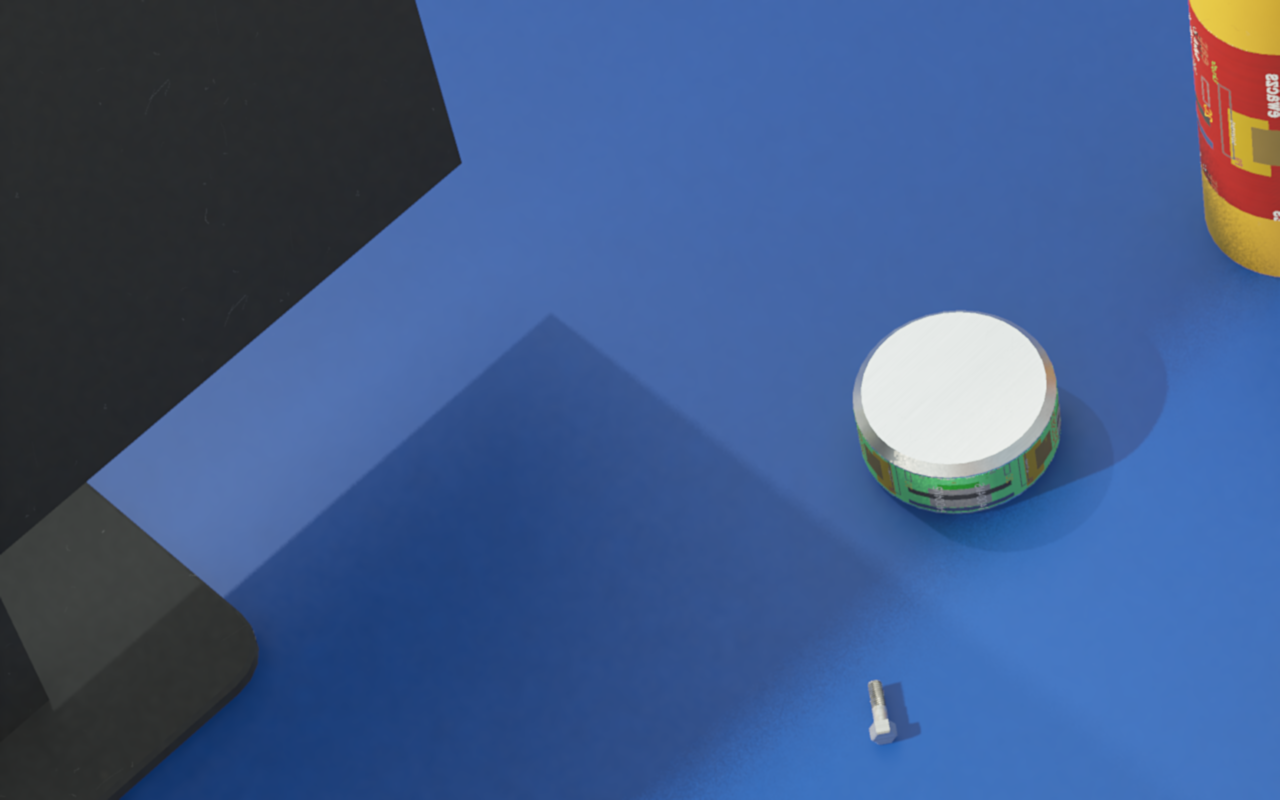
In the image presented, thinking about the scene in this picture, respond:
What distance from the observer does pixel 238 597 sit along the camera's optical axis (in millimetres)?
1946

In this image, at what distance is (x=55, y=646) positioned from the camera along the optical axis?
1.933 meters

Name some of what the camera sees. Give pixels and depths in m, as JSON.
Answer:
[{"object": "bolt", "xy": [880, 715], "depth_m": 1.857}]

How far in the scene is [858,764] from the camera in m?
1.854

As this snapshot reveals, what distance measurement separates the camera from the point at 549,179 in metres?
2.052

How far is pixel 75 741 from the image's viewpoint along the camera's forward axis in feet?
6.246

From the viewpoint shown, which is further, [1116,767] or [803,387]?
[803,387]

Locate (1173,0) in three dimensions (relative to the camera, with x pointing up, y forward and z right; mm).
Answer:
(179, 2059, 239)

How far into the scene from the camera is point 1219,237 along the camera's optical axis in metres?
1.969

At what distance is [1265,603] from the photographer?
1.870 metres

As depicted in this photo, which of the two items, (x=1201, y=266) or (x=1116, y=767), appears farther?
(x=1201, y=266)

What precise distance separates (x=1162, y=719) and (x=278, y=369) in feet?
1.404

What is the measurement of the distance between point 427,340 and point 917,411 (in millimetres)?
234

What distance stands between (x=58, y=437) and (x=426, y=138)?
205mm

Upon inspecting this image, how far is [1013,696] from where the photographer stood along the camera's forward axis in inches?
73.32

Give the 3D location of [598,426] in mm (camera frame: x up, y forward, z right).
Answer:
(-11, 1970, -18)
